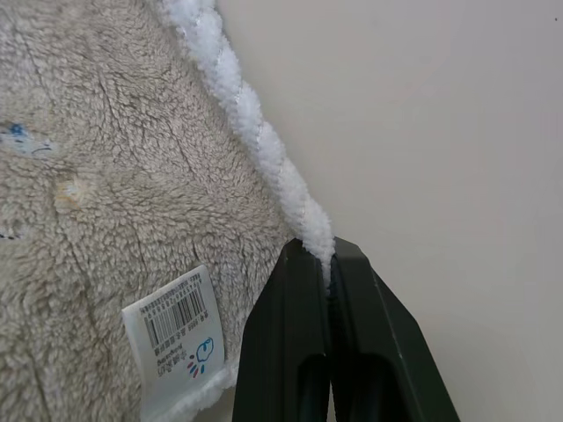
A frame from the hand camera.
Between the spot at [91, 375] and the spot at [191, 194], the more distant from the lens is the spot at [191, 194].
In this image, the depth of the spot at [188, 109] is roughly 10.0 centimeters.
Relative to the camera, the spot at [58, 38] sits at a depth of 8.8 centimeters.
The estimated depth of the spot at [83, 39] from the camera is 9.1 centimeters.
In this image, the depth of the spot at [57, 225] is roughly 7.4 centimeters.
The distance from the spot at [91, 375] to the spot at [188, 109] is 7.1 centimeters.
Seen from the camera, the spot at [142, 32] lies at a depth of 9.9 centimeters.
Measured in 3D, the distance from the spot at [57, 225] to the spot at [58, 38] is 5.0 centimeters.
